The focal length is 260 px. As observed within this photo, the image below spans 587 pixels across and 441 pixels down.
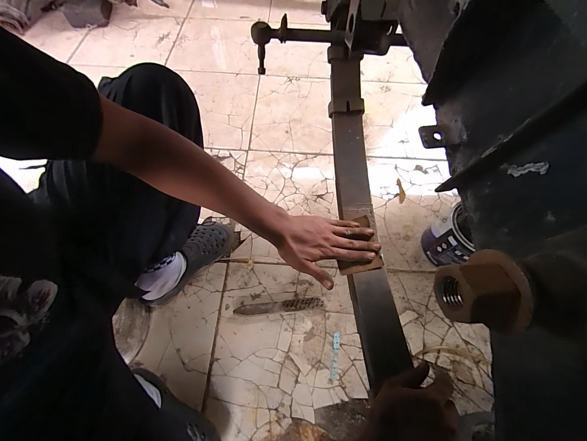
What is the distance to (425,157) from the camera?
0.87 meters

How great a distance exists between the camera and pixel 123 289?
420mm

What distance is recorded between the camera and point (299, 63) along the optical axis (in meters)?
1.07

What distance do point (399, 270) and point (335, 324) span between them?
23.1 cm

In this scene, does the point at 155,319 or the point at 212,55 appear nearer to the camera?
the point at 155,319

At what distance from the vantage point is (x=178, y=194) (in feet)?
1.22

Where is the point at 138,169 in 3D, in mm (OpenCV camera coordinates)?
(-205, -68, 338)

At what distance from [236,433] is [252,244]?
0.42m

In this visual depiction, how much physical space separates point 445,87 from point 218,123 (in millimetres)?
851

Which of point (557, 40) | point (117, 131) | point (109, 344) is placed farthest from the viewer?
point (109, 344)

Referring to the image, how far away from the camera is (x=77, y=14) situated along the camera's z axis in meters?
0.99

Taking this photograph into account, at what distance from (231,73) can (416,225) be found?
89.4cm

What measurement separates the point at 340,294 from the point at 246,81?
86.4 centimetres

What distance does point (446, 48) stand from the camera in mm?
157

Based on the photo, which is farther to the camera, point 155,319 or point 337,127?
point 155,319

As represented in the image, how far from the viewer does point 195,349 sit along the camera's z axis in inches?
23.50

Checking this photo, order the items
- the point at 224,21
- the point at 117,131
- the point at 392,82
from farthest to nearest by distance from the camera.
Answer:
the point at 224,21 > the point at 392,82 > the point at 117,131

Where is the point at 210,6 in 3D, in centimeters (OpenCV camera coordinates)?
(-42.2, -108.6, 129.6)

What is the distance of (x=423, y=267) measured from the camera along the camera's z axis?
0.70 metres

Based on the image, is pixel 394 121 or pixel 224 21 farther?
pixel 224 21

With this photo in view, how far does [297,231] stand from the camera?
17.06 inches

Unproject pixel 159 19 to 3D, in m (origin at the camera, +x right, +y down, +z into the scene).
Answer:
(-0.575, -0.865, 1.100)

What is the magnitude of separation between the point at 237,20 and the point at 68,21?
65.6 cm
